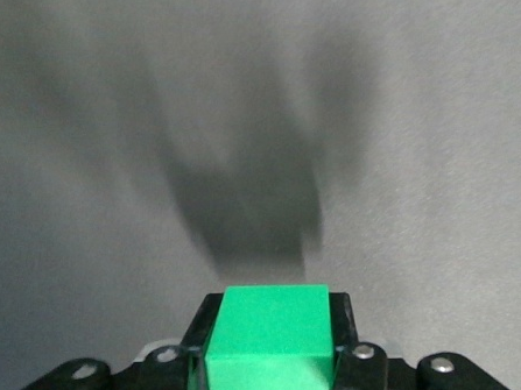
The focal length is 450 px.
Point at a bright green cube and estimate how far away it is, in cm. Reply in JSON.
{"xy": [270, 352], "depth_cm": 12.0}
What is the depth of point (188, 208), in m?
0.175
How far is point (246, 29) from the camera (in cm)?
14.9
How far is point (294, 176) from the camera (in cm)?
17.0
